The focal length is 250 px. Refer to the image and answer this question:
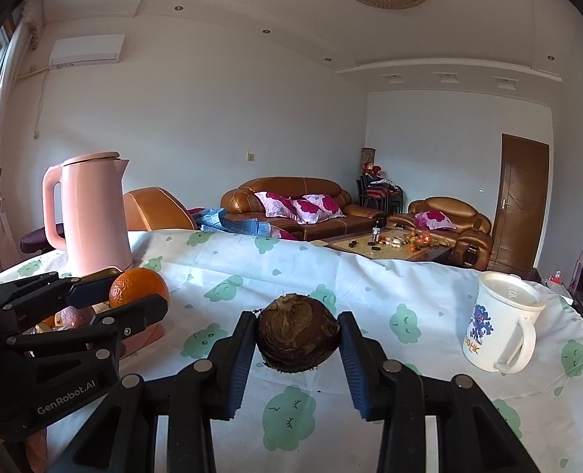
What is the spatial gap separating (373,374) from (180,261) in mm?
415

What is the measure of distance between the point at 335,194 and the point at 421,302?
340.5 cm

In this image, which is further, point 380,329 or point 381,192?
point 381,192

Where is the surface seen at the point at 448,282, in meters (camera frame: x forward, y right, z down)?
(0.316, 0.236, 0.065)

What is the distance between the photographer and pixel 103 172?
319mm

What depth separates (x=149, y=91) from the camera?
1.923 meters

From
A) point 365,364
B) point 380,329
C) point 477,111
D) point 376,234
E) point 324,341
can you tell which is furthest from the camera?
point 477,111

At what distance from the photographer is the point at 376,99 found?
13.560 ft

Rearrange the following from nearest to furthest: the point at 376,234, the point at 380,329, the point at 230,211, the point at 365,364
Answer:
1. the point at 365,364
2. the point at 380,329
3. the point at 376,234
4. the point at 230,211

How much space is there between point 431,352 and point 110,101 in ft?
9.238

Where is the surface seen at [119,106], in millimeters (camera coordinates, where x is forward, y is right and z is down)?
(1753, -1676, -1309)

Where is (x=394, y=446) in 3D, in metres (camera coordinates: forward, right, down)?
(0.038, 0.024, 0.048)

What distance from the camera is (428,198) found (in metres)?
3.697

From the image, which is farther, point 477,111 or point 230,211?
point 477,111

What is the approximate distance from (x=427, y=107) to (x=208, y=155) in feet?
11.990

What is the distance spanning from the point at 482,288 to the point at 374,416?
242 mm

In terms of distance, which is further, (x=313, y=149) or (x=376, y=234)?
(x=313, y=149)

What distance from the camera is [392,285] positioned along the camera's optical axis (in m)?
0.332

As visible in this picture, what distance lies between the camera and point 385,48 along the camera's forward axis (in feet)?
8.467

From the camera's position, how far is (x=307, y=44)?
2744 millimetres

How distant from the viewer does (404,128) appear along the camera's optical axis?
12.577 ft

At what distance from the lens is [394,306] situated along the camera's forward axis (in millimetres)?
316

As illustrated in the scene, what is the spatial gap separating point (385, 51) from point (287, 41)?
139.7 centimetres
